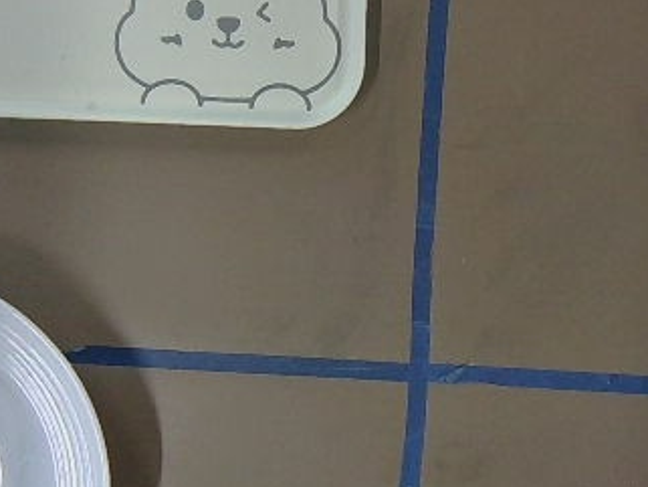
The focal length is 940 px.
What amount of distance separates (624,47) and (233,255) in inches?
9.18

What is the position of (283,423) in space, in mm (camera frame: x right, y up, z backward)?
(-21, -95, -498)

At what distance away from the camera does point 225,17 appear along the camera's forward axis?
493mm

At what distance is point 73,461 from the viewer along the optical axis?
480 mm

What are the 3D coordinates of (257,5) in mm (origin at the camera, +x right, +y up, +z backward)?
(-34, 124, -492)

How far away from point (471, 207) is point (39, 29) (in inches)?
9.57

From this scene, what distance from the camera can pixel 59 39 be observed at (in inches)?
19.58

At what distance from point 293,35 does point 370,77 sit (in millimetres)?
46

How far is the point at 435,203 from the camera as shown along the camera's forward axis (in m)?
0.491

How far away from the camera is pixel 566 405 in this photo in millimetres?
490

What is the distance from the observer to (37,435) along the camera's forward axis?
0.486m

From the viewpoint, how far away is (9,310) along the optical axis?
475mm

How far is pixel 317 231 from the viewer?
49.5 cm

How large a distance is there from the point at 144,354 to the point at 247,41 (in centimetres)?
17.3

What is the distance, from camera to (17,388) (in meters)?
0.484

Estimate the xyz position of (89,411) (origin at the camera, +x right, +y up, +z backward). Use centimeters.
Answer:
(-11.6, -8.3, -47.6)

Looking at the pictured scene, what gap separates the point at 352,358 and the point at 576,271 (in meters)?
0.127

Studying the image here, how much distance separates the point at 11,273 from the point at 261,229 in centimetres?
13.3
